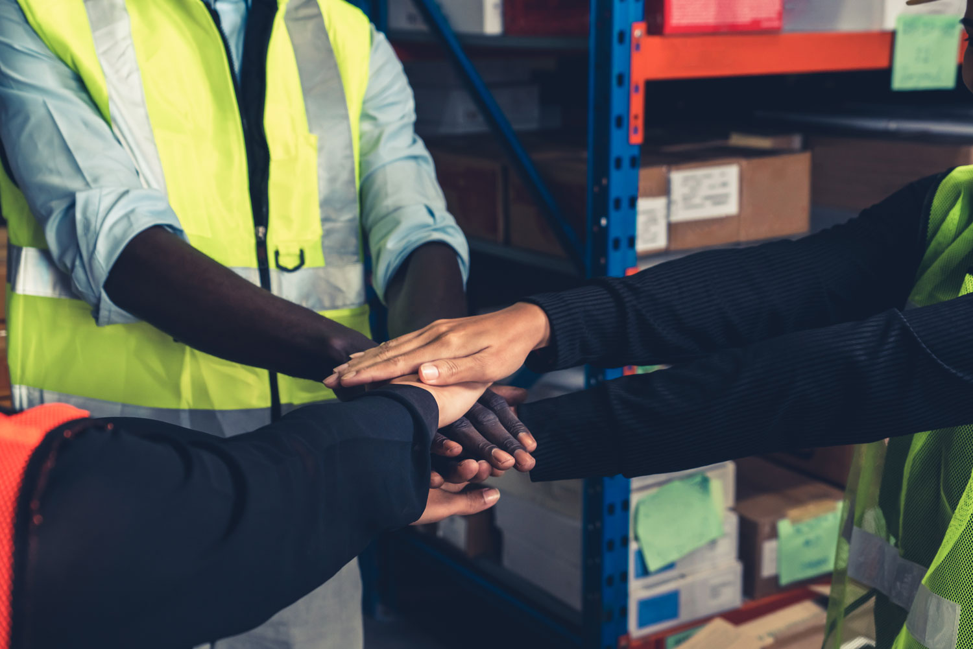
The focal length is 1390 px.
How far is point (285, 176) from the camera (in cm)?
152.4
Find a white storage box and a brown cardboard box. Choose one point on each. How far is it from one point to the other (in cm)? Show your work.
White storage box: at (685, 600), depth ≈ 192.0 cm
Brown cardboard box: at (751, 198), depth ≈ 189.4 cm
Gap across the image ≈ 55.9 cm
Depth gap = 192.0 - 189.4 = 2.6 cm
Straight-line distance = sqrt(gap across the image^2 + depth gap^2) = sqrt(55.9^2 + 2.6^2) = 56.0 cm
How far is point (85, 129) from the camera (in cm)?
143.7
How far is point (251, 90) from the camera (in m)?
1.510
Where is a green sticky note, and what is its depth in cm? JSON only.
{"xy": [678, 519], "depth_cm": 189.5}
